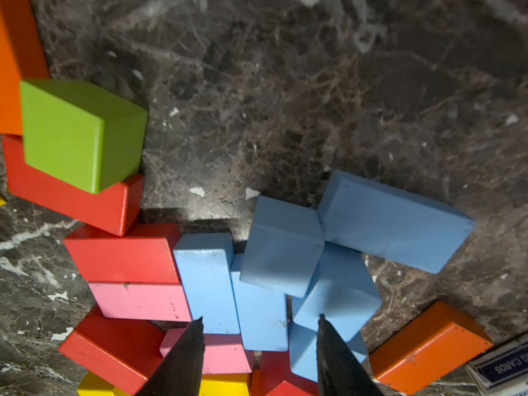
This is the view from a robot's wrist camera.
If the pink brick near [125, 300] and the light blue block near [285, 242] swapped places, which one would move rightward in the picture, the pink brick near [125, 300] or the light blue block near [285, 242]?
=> the pink brick
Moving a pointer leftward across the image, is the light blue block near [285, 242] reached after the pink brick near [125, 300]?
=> no
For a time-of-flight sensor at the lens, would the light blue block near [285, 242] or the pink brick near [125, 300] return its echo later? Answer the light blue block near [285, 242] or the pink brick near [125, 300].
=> the pink brick
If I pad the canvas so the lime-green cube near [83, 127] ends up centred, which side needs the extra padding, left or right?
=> left
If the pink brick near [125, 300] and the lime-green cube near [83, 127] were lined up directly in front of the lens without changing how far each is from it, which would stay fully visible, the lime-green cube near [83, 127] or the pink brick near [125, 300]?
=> the lime-green cube
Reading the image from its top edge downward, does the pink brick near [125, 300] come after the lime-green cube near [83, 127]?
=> yes
